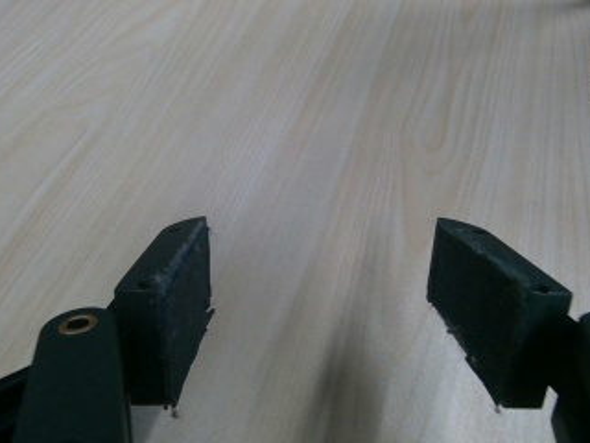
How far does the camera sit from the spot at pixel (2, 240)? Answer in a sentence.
It's about 0.160 m away.
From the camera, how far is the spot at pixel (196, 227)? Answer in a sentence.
It's about 0.092 m away.
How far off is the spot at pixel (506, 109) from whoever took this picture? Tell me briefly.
0.194 m, roughly.
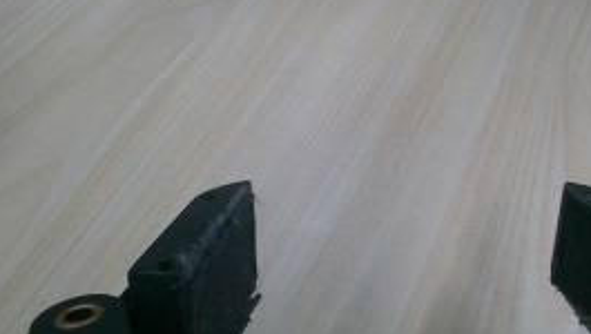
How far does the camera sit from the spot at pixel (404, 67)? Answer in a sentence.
It's about 0.186 m away.
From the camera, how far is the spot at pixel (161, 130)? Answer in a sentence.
It's about 0.185 m away.
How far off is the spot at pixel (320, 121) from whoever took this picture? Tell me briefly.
0.177 m, roughly.
